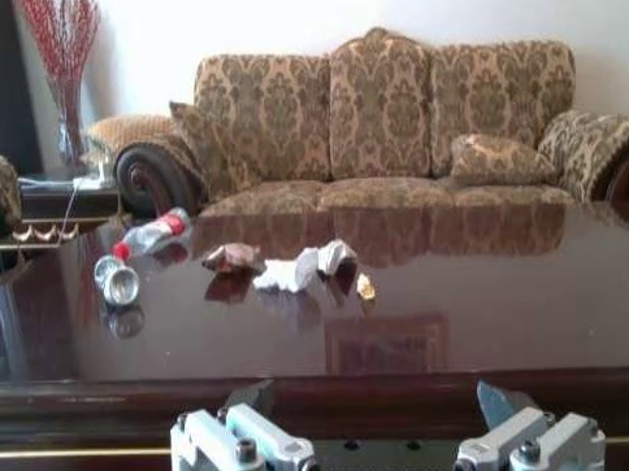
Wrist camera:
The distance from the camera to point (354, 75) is 7.4 ft.
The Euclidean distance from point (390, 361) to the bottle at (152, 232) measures 2.3 ft.
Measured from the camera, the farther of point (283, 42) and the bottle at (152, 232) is point (283, 42).
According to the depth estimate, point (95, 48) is 8.8 ft from the camera.
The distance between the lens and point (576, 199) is 5.3 ft.
